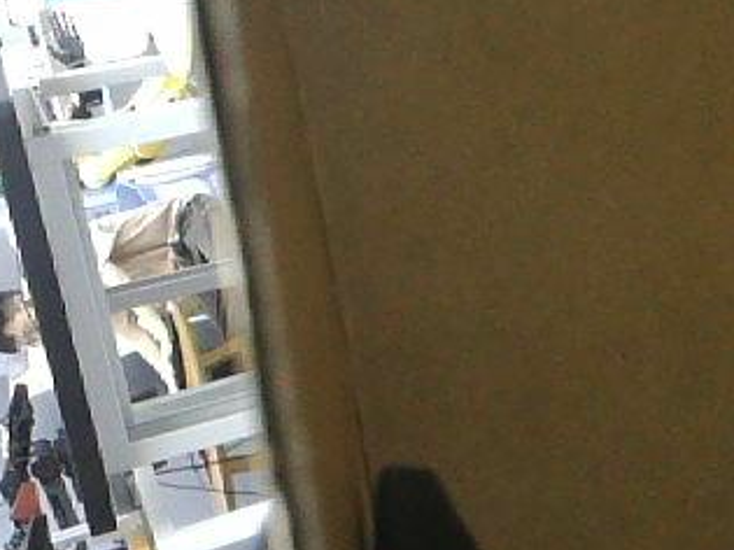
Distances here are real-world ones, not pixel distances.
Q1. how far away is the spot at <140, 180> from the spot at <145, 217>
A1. 0.11 metres

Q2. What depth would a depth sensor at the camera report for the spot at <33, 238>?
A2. 1.88 metres

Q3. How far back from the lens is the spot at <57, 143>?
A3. 1.84 metres

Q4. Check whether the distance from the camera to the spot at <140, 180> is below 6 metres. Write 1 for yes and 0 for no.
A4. 1

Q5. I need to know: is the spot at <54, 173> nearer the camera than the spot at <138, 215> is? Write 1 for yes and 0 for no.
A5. 1

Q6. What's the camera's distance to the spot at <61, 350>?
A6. 1.97 metres

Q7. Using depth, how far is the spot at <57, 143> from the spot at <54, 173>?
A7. 0.05 metres

